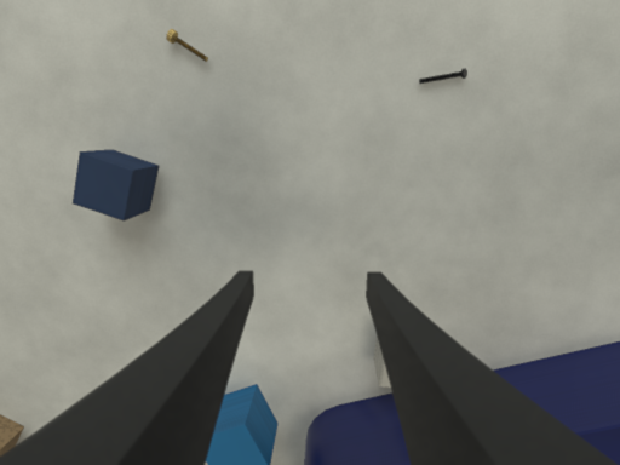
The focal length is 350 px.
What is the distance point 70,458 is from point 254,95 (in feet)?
0.654

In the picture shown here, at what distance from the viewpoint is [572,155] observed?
209mm

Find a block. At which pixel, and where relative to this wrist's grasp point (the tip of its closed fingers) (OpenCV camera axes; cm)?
(114, 183), offset (-11.1, -5.0, 4.6)

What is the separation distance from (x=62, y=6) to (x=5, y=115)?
3.08 inches

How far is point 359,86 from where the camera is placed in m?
0.205

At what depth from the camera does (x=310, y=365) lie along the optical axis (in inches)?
10.20

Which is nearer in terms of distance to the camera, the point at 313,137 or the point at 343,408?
the point at 313,137

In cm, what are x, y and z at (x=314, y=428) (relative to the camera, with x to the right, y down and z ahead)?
(0.3, 14.7, 26.3)

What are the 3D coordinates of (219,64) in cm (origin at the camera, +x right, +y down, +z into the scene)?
(-5.4, -10.0, 20.7)

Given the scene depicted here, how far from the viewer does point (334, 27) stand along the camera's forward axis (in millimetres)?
198

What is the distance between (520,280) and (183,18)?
26.5 cm

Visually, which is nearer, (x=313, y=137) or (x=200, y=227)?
(x=313, y=137)

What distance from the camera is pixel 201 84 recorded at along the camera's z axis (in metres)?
0.210

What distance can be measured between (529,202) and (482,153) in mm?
45

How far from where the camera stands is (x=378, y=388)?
10.28 inches

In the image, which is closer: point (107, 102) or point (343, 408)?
point (107, 102)

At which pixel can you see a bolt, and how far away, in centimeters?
(445, 76), 19.8 centimeters

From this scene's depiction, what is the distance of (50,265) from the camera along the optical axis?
249mm

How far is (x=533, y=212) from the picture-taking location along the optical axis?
0.219 meters
